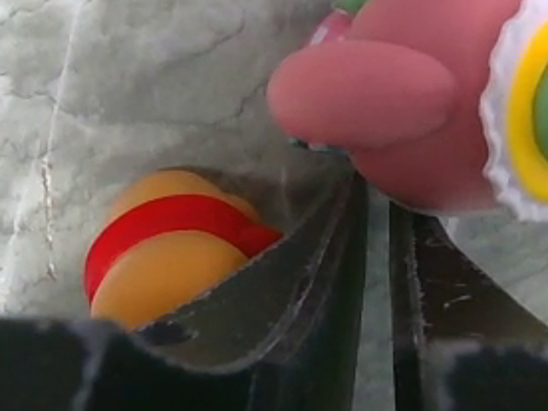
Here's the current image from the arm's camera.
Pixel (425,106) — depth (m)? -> The scene depth at pixel (425,106) is 0.098 m.
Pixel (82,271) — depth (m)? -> The scene depth at pixel (82,271) is 0.145 m.
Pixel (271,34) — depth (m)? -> The scene depth at pixel (271,34) is 0.144 m.
